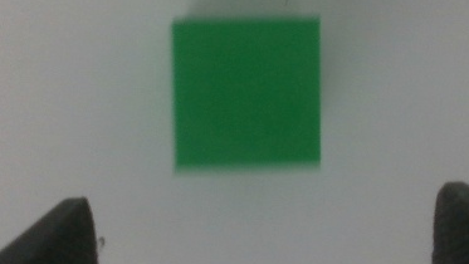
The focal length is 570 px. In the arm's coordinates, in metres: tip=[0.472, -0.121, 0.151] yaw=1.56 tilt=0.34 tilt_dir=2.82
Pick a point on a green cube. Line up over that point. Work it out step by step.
Green cube: at (247, 102)
Spot straight below the gripper: (233, 154)
Error right in the picture ≈ 0.001 m
Error up in the picture ≈ 0.024 m
Picture right, in the arm's axes = (cos(yaw), sin(yaw)) = (cos(1.56), sin(1.56)) = (0.011, 1.000)
Picture up, in the arm's axes = (-sin(yaw), cos(yaw)) = (-1.000, 0.011)
Move = error right · picture right + error up · picture up = 0.001 · (0.011, 1.000) + 0.024 · (-1.000, 0.011) = (-0.024, 0.001) m
New position = tip + move = (0.472, -0.121) + (-0.024, 0.001) = (0.448, -0.120) m
Length of the move = √((-0.024)² + 0.001²) = 0.024 m
Lined up before the move (within 0.02 m)? 0.024 ≥ 0.02, so no
